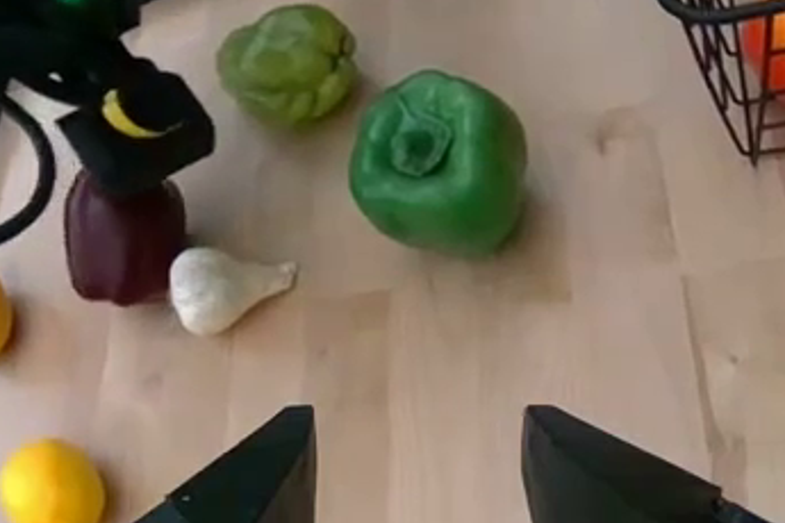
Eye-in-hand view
1. Does the garlic bulb appear somewhere other than right of the photo's centre?
1. yes 2. no
1
2. Scanning sideways across the image, starting from which edge, right or left, would the garlic bulb turn up sooner?
1. left 2. right
1
